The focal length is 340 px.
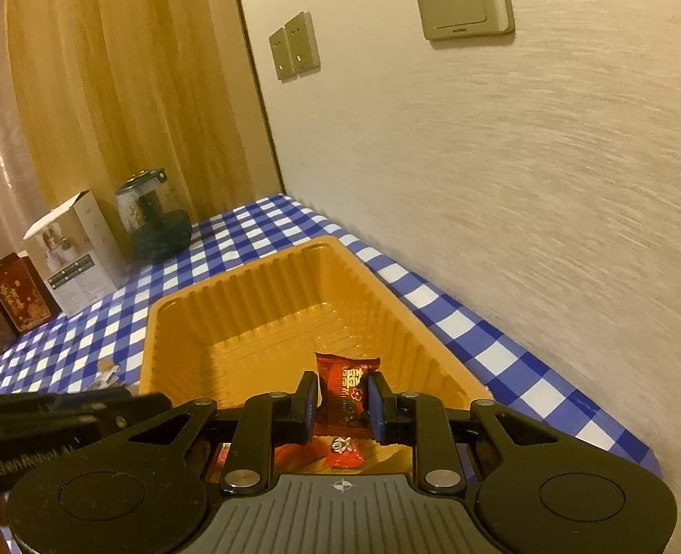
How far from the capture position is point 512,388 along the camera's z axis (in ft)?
0.779

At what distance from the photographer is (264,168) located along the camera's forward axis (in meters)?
0.732

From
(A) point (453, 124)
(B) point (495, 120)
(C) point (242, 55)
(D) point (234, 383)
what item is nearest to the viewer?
(B) point (495, 120)

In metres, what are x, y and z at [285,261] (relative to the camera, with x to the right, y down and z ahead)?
(-0.060, -0.017, 0.366)

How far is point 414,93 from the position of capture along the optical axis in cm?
27.5

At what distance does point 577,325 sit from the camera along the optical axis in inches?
8.18

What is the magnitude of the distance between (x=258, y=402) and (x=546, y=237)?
0.725 ft

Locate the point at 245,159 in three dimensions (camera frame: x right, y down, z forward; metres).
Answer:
(-0.209, -0.261, 0.704)

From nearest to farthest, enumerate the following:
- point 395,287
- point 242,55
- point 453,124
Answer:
point 453,124 → point 395,287 → point 242,55

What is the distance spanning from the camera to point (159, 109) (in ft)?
1.857

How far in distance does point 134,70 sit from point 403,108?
1.891 ft

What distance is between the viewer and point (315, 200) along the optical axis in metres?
0.627

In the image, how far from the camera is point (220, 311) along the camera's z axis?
352 mm

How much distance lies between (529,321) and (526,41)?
21.7 centimetres

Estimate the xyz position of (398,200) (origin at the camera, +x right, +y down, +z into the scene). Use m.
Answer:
(0.065, -0.087, 0.378)

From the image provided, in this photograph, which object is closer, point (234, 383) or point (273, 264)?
point (234, 383)

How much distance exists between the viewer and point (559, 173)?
18.2 centimetres

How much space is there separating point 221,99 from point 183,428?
720mm

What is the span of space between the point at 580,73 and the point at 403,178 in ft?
0.750

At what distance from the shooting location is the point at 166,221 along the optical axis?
1.853 ft

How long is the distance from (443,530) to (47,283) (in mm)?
706

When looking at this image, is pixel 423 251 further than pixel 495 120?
Yes
